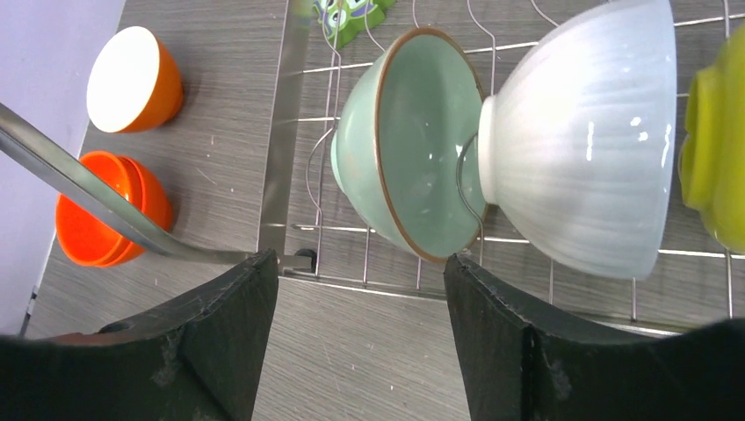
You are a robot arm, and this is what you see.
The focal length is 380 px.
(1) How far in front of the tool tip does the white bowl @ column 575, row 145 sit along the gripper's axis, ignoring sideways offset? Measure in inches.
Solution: ~0.8 inches
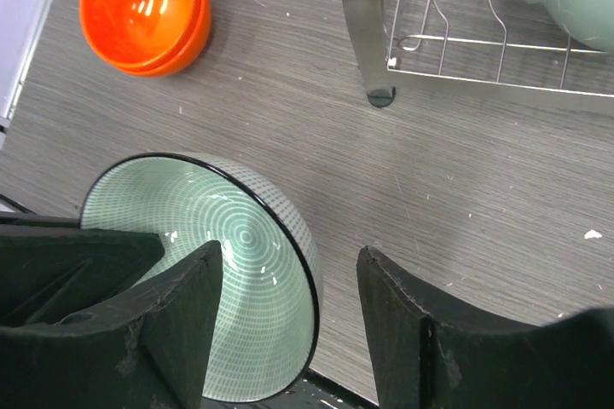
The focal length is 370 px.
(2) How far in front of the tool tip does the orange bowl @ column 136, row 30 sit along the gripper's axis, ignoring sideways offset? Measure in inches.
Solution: ~10.3 inches
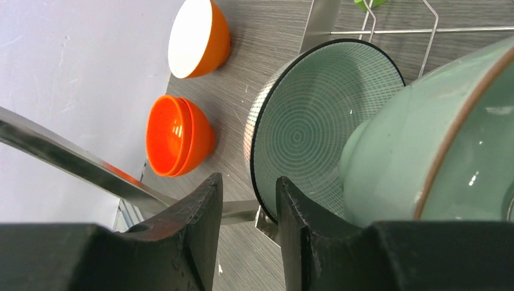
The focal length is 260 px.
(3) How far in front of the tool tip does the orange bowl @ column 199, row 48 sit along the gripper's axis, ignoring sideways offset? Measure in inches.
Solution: ~9.5 inches
